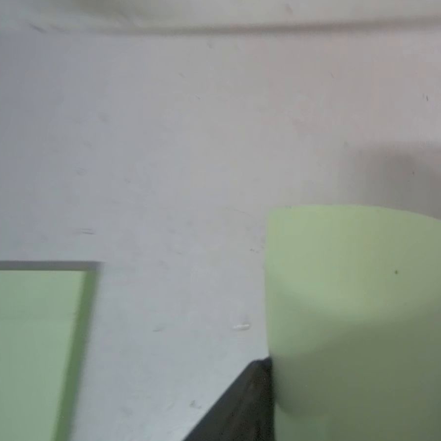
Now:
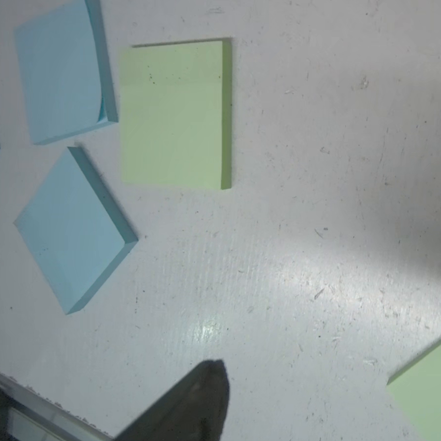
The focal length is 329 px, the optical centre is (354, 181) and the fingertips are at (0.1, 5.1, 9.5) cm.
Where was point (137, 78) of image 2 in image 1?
out of view
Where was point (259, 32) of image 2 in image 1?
[133, 258]
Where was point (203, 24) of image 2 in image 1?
[68, 245]
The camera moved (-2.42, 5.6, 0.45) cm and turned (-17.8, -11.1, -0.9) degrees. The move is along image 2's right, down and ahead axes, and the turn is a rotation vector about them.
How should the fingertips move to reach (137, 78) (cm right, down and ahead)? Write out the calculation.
In image 1: out of view, so can't triangulate
Estimated depth ≈ 20.5 cm
Right of the camera ≈ -13.6 cm
Down from the camera ≈ -6.0 cm
Offset = (right, down, depth) − fingertips = (-13.6, -6.0, 20.5) − (0.1, 5.1, 9.5) = (-13.7, -11.1, 11.0) cm
If I closed now, would that point be between the fingertips? no
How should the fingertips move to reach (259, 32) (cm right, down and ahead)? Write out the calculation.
In image 1: (133, 258)
Lens distortion: small, but non-square pixels can throw off triangulation
Estimated depth ≈ 17.8 cm
Right of the camera ≈ -5.2 cm
Down from the camera ≈ -7.6 cm
Offset = (right, down, depth) − fingertips = (-5.2, -7.6, 17.8) − (0.1, 5.1, 9.5) = (-5.3, -12.7, 8.3) cm
If I closed now, would that point be between the fingertips? no
